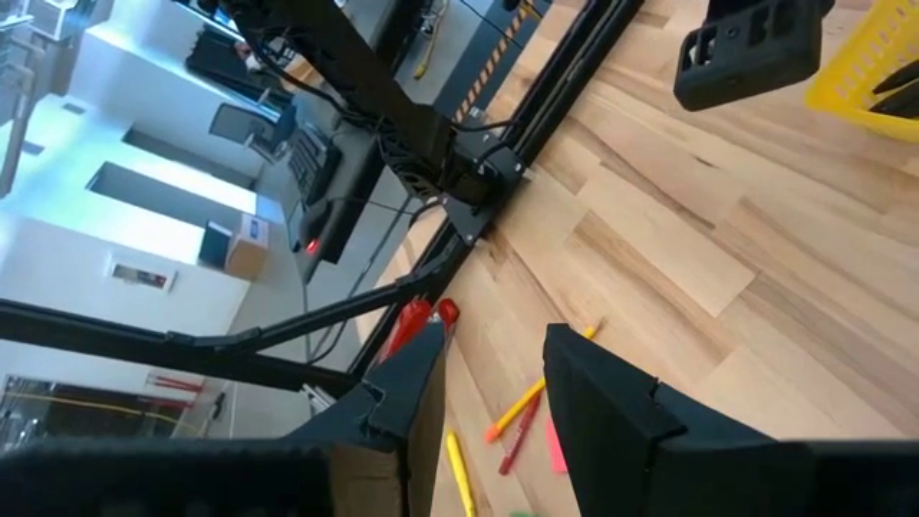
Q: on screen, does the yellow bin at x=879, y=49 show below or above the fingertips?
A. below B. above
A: B
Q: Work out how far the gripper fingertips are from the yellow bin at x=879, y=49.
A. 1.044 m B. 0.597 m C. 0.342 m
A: C
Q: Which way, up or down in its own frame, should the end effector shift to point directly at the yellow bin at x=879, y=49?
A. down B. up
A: B
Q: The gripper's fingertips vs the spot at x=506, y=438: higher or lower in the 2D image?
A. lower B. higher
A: B
